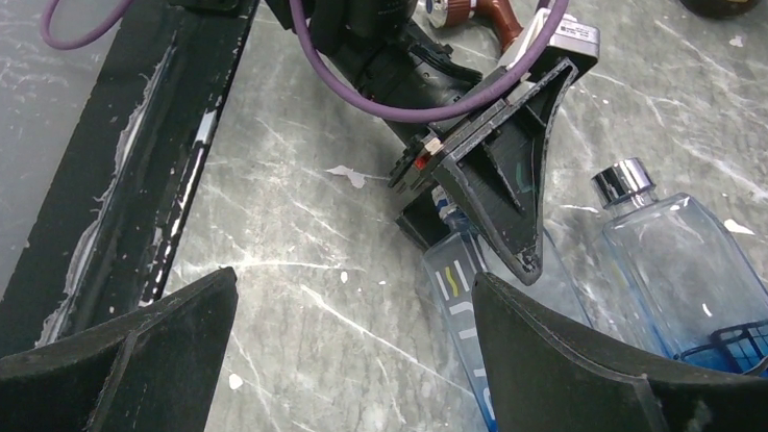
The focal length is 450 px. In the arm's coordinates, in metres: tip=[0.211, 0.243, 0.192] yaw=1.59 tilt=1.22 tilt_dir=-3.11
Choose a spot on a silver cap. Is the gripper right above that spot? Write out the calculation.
Silver cap: pixel (622, 181)
Going straight down, the gripper lands at: (371, 341)
Offset right in the image ≈ 0.161 m
Offset up in the image ≈ 0.092 m
Image right, in the arm's axes = (cos(yaw), sin(yaw)) = (cos(1.59), sin(1.59)) = (-0.019, 1.000)
Image up, in the arm's axes = (-sin(yaw), cos(yaw)) = (-1.000, -0.019)
Move = offset right × image right + offset up × image up = 0.161 × (-0.019, 1.000) + 0.092 × (-1.000, -0.019) = (-0.095, 0.159) m
New position = tip + move = (0.211, 0.243) + (-0.095, 0.159) = (0.116, 0.402) m
Length of the move = √((-0.095)² + 0.159²) = 0.185 m
Lined up (within 0.02 m)? 0.185 ≥ 0.02, so no
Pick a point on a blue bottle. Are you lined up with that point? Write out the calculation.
Blue bottle: pixel (702, 314)
Going straight down, the gripper lands at: (371, 341)
Offset right in the image ≈ 0.190 m
Offset up in the image ≈ 0.007 m
Image right, in the arm's axes = (cos(yaw), sin(yaw)) = (cos(1.59), sin(1.59)) = (-0.019, 1.000)
Image up, in the arm's axes = (-sin(yaw), cos(yaw)) = (-1.000, -0.019)
Move = offset right × image right + offset up × image up = 0.190 × (-0.019, 1.000) + 0.007 × (-1.000, -0.019) = (-0.011, 0.190) m
New position = tip + move = (0.211, 0.243) + (-0.011, 0.190) = (0.200, 0.433) m
Length of the move = √((-0.011)² + 0.190²) = 0.190 m
Lined up (within 0.02 m)? 0.190 ≥ 0.02, so no
